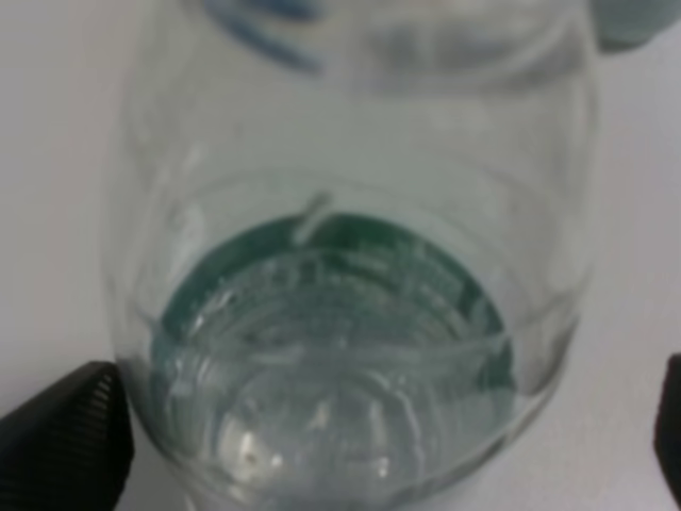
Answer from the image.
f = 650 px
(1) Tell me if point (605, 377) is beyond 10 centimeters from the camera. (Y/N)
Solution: Y
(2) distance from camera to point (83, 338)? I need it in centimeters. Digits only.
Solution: 15.4
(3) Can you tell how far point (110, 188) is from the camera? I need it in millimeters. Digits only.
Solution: 184
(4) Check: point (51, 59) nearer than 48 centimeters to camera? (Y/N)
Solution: Y
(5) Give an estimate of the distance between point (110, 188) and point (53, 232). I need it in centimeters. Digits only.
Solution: 2.1
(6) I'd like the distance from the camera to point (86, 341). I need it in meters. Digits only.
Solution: 0.154
